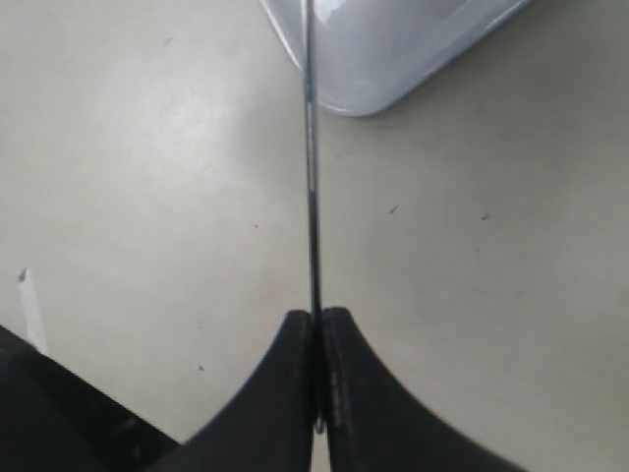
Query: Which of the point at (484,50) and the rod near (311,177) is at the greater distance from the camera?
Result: rod near (311,177)
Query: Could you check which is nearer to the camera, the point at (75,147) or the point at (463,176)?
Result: point at (463,176)
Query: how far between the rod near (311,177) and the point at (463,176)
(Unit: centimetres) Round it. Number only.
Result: 7
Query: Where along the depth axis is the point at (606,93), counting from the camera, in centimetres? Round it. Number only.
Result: 18
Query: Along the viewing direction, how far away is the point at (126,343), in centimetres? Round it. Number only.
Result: 31
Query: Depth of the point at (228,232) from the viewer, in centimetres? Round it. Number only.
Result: 27
